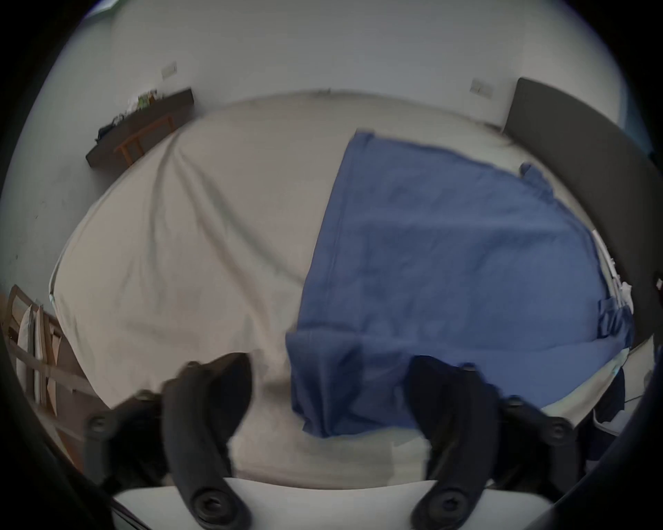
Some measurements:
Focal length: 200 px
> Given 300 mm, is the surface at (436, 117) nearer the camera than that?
no
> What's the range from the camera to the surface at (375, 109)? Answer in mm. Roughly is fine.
about 556 mm
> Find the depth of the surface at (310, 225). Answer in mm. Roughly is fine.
about 205 mm
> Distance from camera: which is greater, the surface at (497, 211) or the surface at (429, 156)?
the surface at (429, 156)
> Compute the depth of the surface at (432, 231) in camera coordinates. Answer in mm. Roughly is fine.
about 205 mm
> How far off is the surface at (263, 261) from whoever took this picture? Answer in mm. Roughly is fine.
about 181 mm
